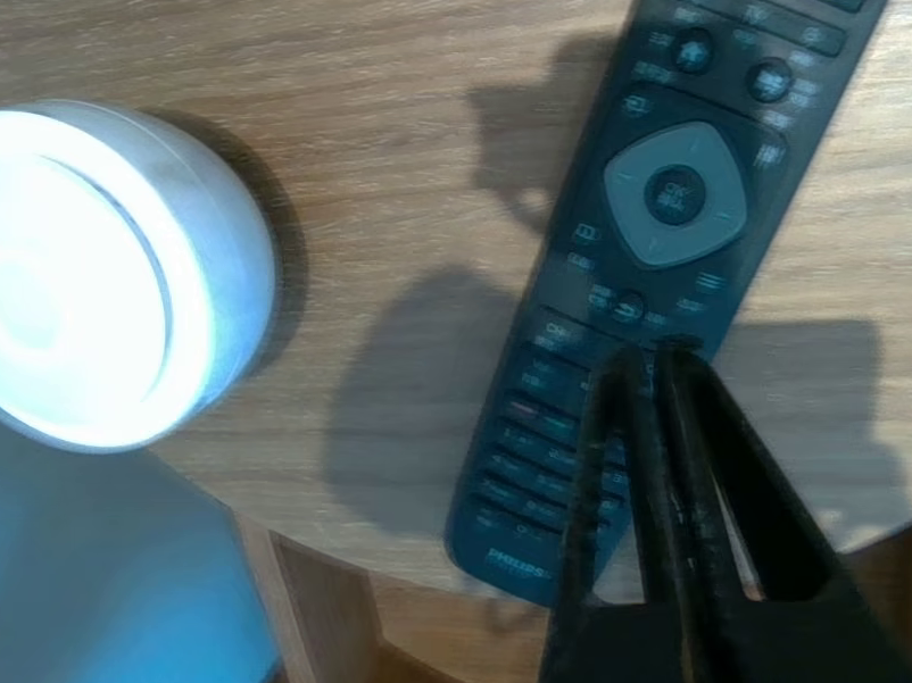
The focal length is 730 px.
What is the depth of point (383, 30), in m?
0.191
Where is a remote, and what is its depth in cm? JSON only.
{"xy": [669, 192], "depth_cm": 16.8}
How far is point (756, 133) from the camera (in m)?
0.159
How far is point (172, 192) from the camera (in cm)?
16.8
